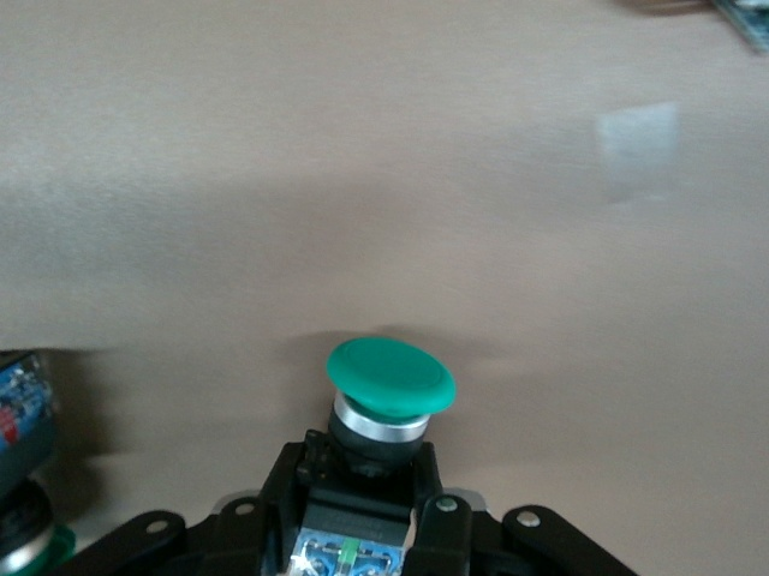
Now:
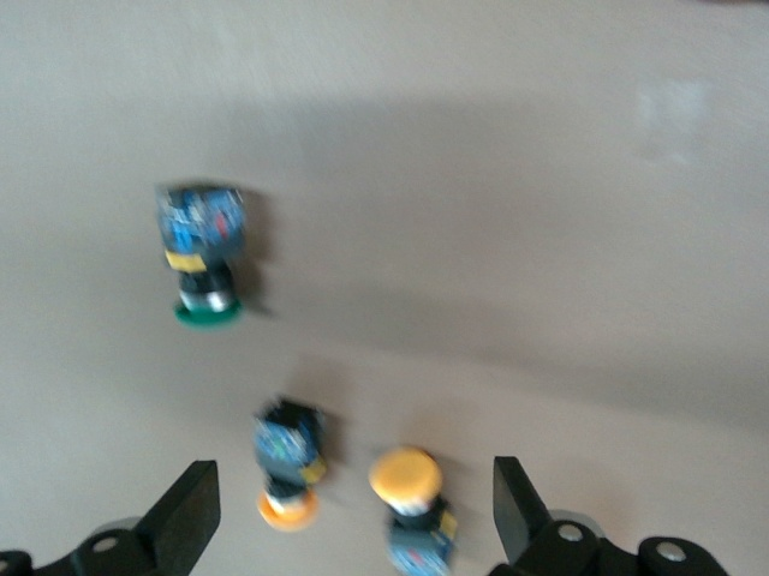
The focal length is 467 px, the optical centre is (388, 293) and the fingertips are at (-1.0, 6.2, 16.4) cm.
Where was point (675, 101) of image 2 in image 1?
[635, 130]
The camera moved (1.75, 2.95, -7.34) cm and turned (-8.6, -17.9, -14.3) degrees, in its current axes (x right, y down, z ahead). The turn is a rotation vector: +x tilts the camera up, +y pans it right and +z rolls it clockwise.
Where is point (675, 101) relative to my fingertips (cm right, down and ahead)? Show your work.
In image 1: (635, 130)
Lens distortion: small
With the camera's turn undone = (635, 130) rotated by (8.6, 17.9, 14.3) degrees = (957, 99)
Parallax in x = 957 − 675 = 282 px
Pixels from centre = 957 − 388 = 569 px
Depth = (focal length × move right − pixels from centre × move ahead) / parallax = (467 × 1.75 − 569 × (-7.34)) / 282 = (817.25 − (-4176.46)) / 282 = 4993.71 / 282 = 17.7 cm
Right of the camera ≈ 11.0 cm
Down from the camera ≈ -7.4 cm
From the fingertips = (right, down, depth) − fingertips = (11.0, -7.4, 17.7) − (-1.0, 6.2, 16.4) = (12.0, -13.6, 1.3) cm
Between the fingers? no
